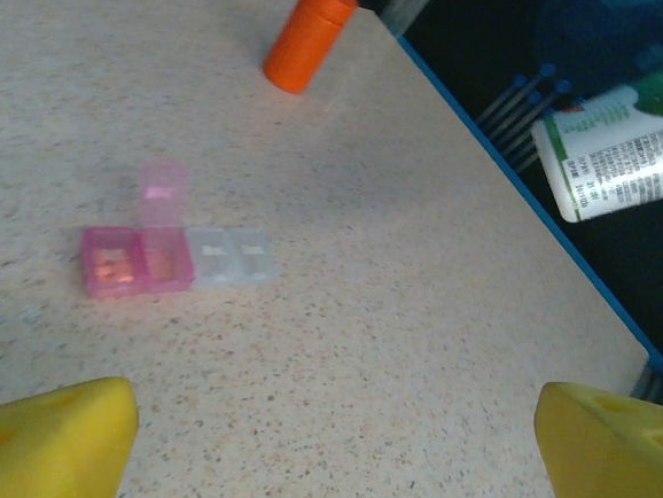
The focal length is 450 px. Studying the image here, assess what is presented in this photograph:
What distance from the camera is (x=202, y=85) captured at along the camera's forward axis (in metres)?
0.407

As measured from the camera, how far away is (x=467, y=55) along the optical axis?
2.485ft

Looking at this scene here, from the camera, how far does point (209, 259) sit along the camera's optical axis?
0.276 metres

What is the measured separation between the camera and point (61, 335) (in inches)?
8.96

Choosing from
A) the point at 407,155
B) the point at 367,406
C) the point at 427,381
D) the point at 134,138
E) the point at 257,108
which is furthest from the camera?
the point at 407,155

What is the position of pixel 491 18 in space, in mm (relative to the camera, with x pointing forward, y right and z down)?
(717, 261, -375)

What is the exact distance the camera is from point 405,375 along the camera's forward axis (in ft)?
1.118

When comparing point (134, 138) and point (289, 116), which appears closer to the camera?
point (134, 138)

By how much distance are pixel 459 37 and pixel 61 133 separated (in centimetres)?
67.9

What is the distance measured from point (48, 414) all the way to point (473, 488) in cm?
31.6

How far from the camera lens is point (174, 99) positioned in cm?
37.6

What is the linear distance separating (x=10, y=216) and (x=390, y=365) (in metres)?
0.265

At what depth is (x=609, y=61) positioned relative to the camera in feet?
2.029

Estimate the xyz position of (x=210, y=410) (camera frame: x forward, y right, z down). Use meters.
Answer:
(0.248, -0.067, 0.089)

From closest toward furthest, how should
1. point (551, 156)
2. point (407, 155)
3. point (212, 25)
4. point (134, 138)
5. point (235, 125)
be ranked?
point (551, 156), point (134, 138), point (235, 125), point (212, 25), point (407, 155)

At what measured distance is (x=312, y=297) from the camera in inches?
13.19

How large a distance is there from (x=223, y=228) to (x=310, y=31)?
243mm

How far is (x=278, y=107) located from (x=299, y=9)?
9.4 centimetres

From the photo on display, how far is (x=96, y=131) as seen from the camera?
0.313 m

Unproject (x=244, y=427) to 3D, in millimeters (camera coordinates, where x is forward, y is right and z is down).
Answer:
(253, -49, 101)

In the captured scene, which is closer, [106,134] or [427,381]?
[106,134]

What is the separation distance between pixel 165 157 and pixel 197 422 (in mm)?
195

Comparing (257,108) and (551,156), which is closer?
(551,156)
